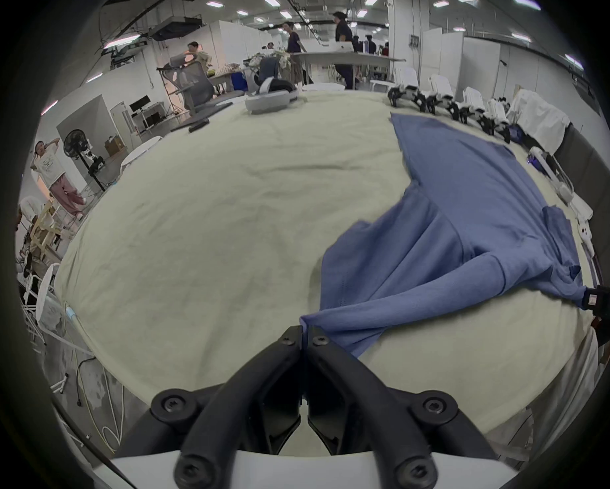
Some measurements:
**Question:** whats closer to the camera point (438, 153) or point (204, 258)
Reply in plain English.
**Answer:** Point (204, 258), by the look of it.

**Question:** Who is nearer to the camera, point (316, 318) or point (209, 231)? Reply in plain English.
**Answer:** Point (316, 318), it seems.

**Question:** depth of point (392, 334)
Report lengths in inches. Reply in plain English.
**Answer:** Approximately 4.7 inches.

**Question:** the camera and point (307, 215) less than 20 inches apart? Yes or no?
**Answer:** yes

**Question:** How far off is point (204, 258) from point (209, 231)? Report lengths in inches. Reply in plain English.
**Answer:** 1.6 inches or so.

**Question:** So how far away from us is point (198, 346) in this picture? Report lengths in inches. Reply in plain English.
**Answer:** Somewhere near 4.9 inches.

